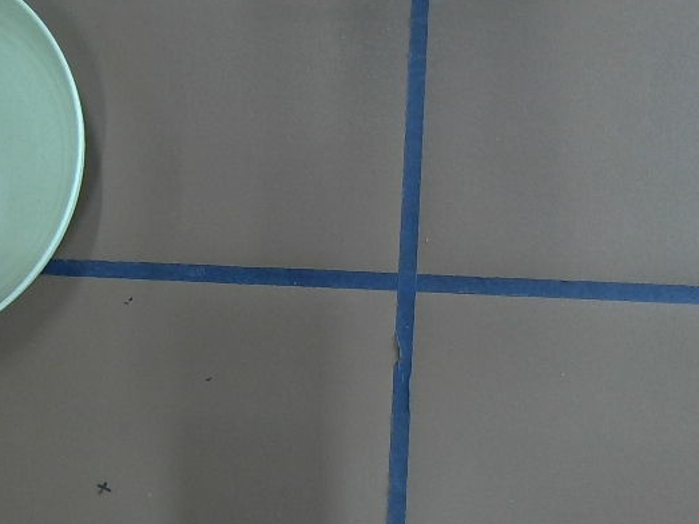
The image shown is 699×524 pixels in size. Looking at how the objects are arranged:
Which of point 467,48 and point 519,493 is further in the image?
point 467,48

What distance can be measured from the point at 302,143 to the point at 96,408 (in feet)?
0.636

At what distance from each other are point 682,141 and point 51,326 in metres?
0.379

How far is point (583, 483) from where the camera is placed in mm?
339

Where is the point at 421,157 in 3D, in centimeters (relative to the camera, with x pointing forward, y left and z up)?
(35.9, -4.2, 6.1)

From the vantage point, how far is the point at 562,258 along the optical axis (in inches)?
13.78

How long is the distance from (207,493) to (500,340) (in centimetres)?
18.7

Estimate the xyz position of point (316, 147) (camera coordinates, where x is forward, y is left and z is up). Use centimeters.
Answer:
(36.2, 2.0, 6.7)

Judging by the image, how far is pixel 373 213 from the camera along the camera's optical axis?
0.357 meters

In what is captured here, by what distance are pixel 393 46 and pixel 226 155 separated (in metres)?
0.117

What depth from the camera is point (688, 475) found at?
0.337 m

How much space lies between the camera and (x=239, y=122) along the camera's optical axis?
1.198 ft

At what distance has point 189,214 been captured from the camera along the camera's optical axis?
1.186 feet

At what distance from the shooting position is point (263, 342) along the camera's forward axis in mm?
353

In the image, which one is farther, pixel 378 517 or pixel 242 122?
pixel 242 122

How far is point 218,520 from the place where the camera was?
346 mm

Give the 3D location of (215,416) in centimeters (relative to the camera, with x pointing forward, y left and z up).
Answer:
(35.1, 7.6, -8.8)

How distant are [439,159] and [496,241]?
0.057 meters

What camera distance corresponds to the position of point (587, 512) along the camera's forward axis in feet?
1.107

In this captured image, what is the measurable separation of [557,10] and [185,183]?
0.788 feet
